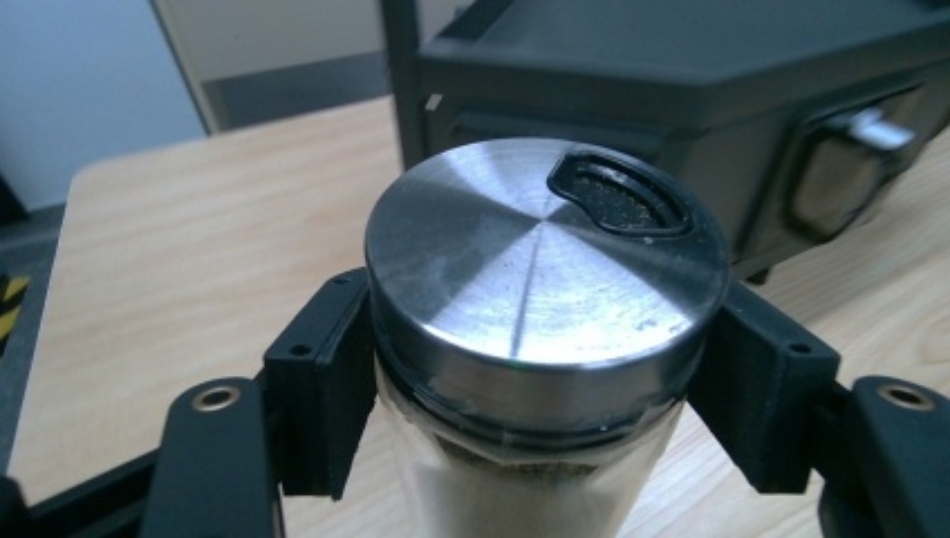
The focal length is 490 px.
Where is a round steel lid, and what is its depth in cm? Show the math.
Location: (550, 267)
Endpoints: (370, 288), (724, 288)
Apparent size = 724 - 370 = 354 px
True size: about 4.9 cm
Depth = focal length * true size / apparent size = 490 * 4.9 / 354 = 6.8 cm
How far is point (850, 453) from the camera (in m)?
0.060
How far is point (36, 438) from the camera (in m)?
0.196
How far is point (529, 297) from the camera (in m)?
0.064
